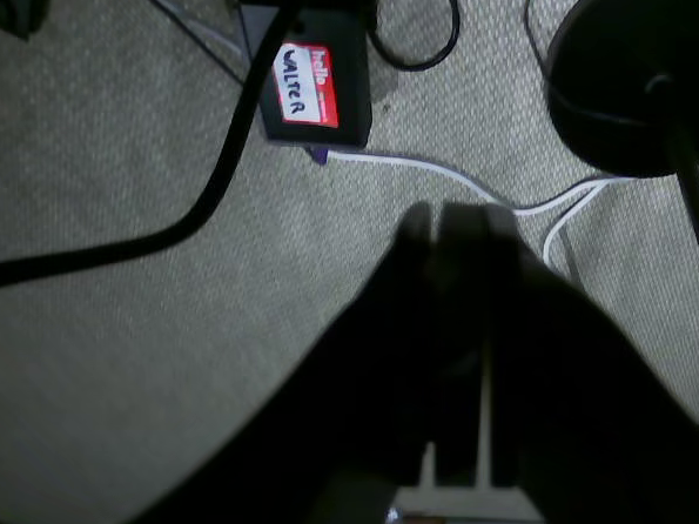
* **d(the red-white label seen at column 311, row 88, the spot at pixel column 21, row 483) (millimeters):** 1261
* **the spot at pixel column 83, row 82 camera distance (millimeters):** 686
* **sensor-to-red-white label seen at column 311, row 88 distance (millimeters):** 544
